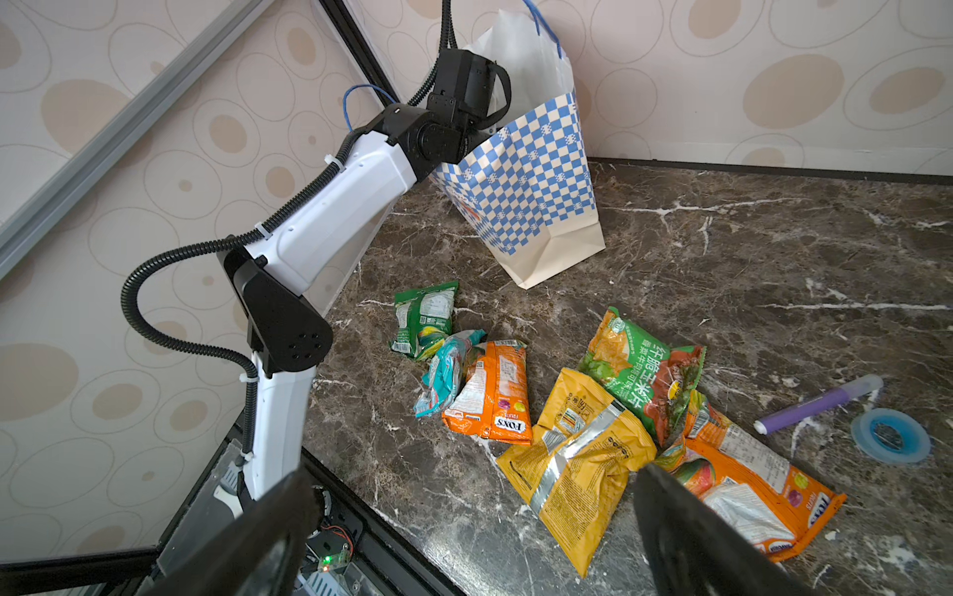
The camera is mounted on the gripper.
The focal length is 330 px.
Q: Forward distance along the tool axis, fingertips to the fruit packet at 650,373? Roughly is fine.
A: Approximately 28 centimetres.
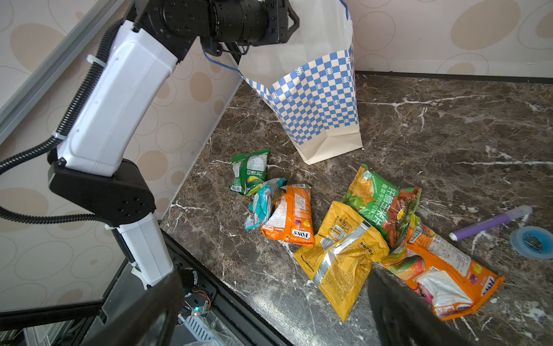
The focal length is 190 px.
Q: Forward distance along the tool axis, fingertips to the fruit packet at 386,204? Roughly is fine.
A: Approximately 28 centimetres.
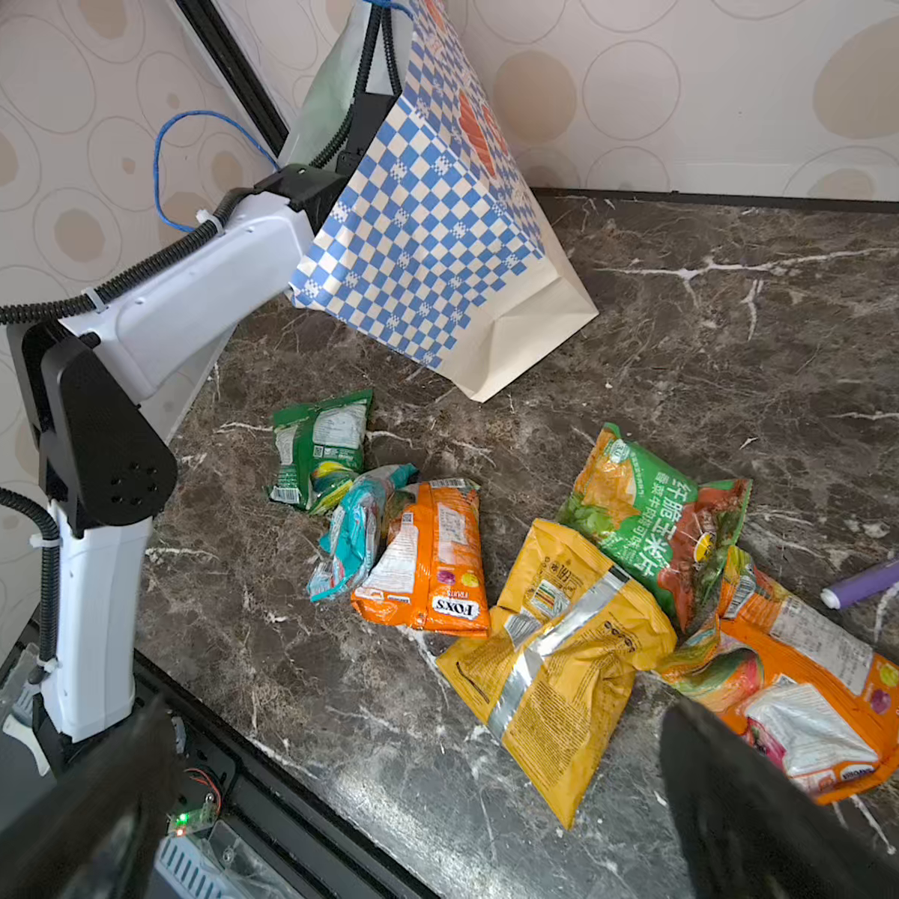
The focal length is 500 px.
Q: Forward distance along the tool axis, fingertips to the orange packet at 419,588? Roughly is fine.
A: Approximately 30 centimetres.
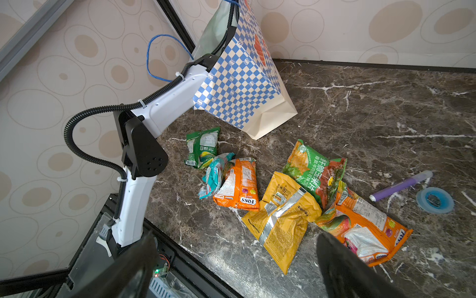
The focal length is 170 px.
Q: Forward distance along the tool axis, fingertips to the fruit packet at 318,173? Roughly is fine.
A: Approximately 29 centimetres.
